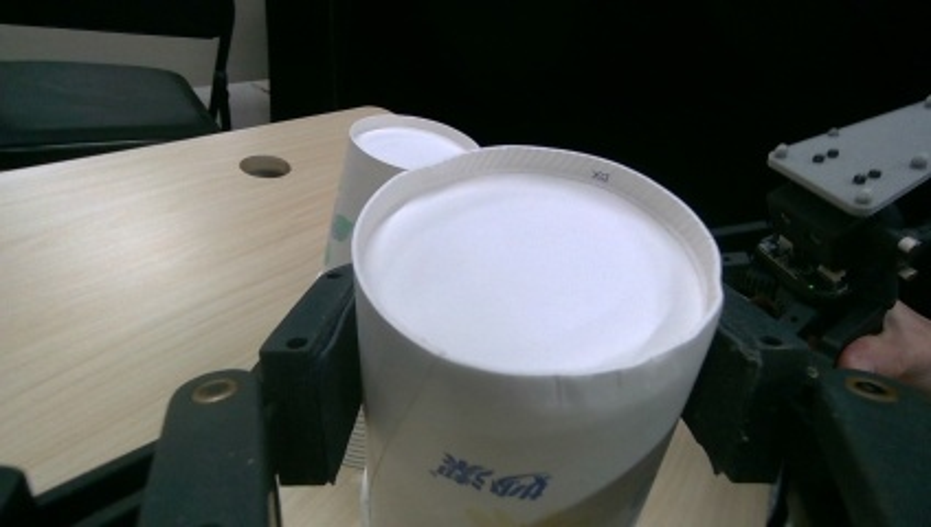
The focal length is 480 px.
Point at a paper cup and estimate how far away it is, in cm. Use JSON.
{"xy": [539, 264], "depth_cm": 7.6}
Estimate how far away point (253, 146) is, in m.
0.52
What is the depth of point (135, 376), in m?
0.28
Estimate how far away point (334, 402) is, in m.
0.08
